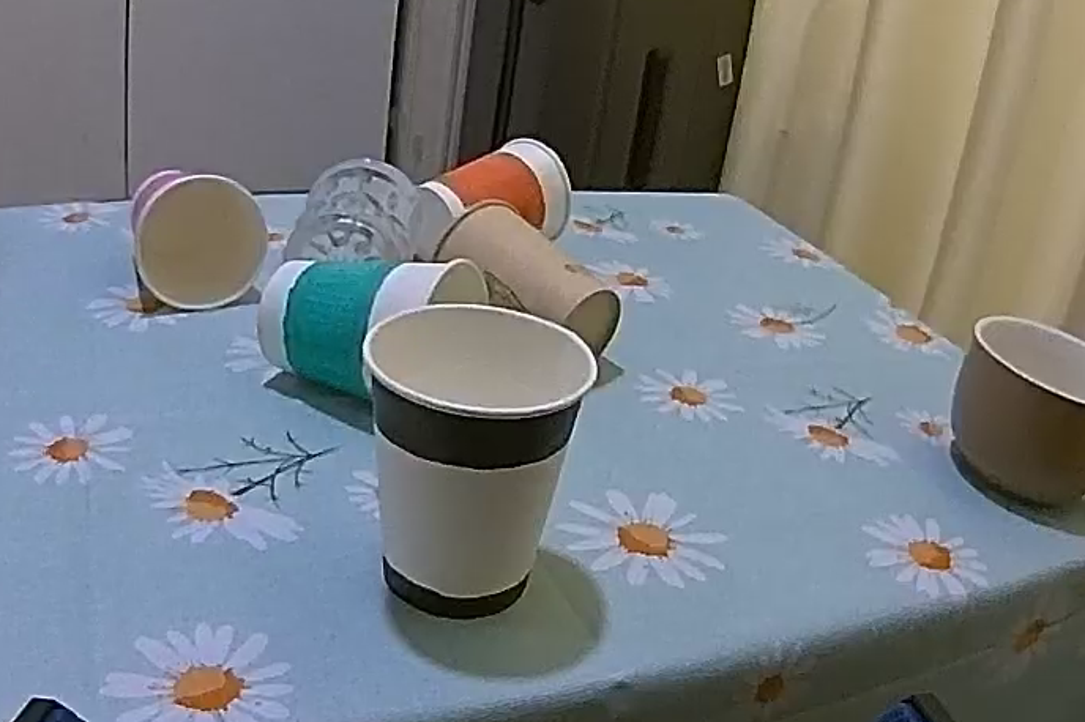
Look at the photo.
If x runs from the photo's left edge rightward, is the black-banded white cup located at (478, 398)'s x minus the beige mug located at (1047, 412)'s x positive?
No
If we cropped this photo down to only its right half, would the beige mug still be in it?
Yes
